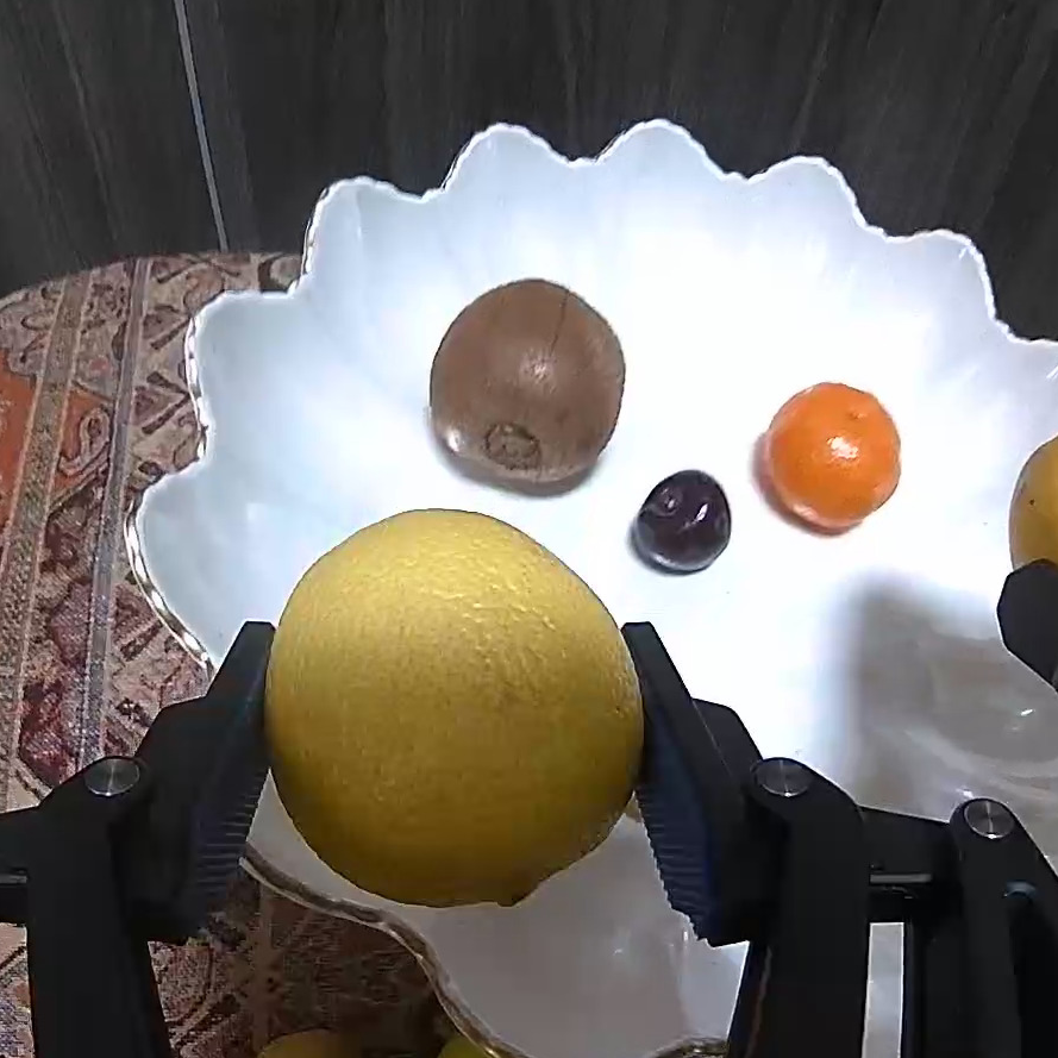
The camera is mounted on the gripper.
Is it false that the small brown fruit at (530, 369) is bigger than the dark fruit at (682, 531) in real life?
Answer: No.
If you spun the picture half a turn, which of the dark fruit at (682, 531) or the small brown fruit at (530, 369) would sit lower in the frame?
Answer: The small brown fruit.
If objects were handed over in order from the top of the image to the bottom, which of the dark fruit at (682, 531) or the small brown fruit at (530, 369) would be handed over last?
Answer: The dark fruit.
